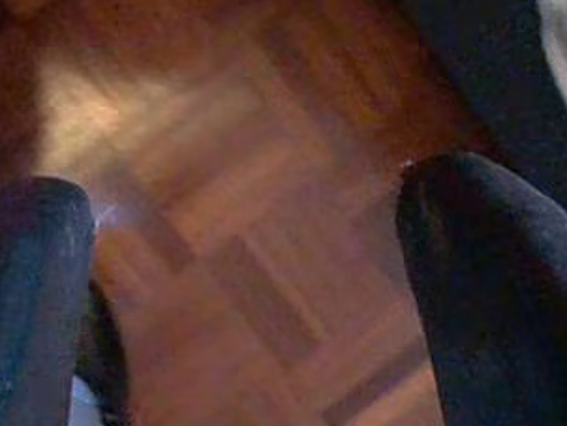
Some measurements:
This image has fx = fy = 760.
**Question:** If I'm looking through this camera, how far away is the surface at 288,310, in cm? Leave out the unit.
**Answer:** 66.9

**Question:** If I'm looking through this camera, how far away is the surface at 511,222, in cm? Leave out the unit.
**Answer:** 7.8

**Question:** If I'm looking through this camera, how far away is the surface at 141,274, in cm? Leave out the unit.
**Answer:** 64.3

**Question:** If I'm looking through this camera, how far away is the surface at 213,423, in cm? Leave out the unit.
**Answer:** 66.7

**Question:** If I'm looking through this camera, how far away is the surface at 425,308, in cm? Leave out the unit.
**Answer:** 9.6

**Question:** If I'm looking through this camera, how far away is the surface at 198,389, in cm? Leave out the unit.
**Answer:** 66.2

**Question:** Quick one: depth of the surface at 132,385, in cm? Leave out the unit.
**Answer:** 65.1

**Question:** Can you estimate how far the surface at 288,310 is from the surface at 198,389, in cm? Leave out the unit.
**Answer:** 10.6

